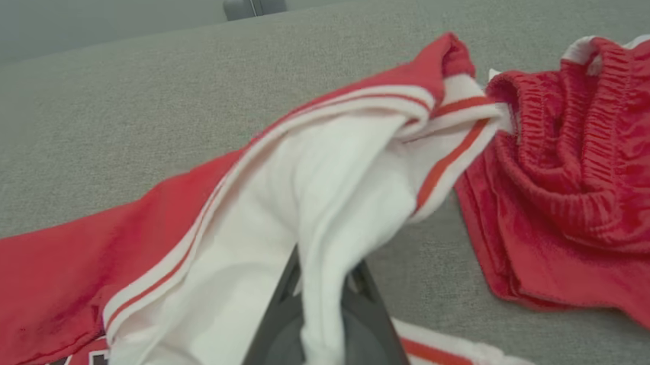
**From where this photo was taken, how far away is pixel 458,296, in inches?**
About 7.0 inches.

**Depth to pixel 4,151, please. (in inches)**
About 10.8 inches.

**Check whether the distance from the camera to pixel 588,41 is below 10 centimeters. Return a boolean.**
False

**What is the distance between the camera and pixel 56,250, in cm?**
About 21.5 centimeters.

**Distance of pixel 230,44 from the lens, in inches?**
About 12.7 inches.

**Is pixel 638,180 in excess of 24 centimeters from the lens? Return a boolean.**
False

